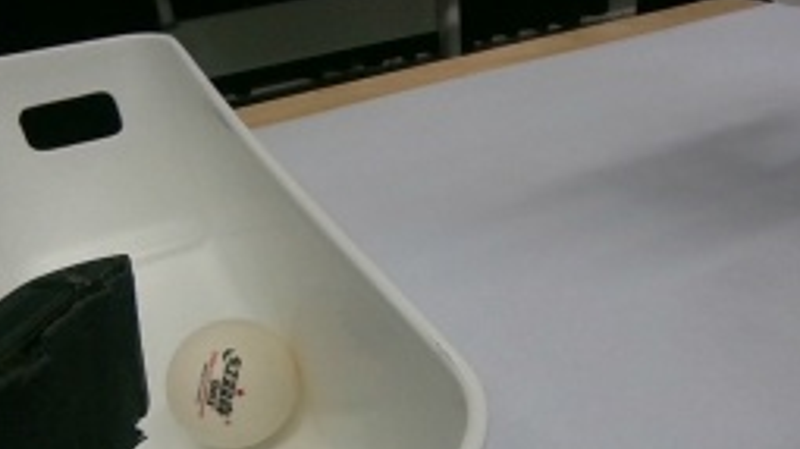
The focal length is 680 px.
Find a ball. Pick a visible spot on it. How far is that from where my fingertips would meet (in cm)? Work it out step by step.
Where the fingertips would meet: pixel (472, 306), depth: about 11.4 cm
Ball: pixel (230, 384), depth: about 19.8 cm
Ahead = object depth - fingertip depth = 19.8 - 11.4 = 8.4 cm
Right of the fingertips: about -6.3 cm
Down from the fingertips: about 2.8 cm
Total distance = sqrt(ahead^2 + right^2 + down^2) = sqrt(8.4^2 + (-6.3)^2 + 2.8^2) = 10.9 cm
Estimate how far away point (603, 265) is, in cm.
29.8
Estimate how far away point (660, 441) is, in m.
0.216
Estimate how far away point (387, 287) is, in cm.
12.7
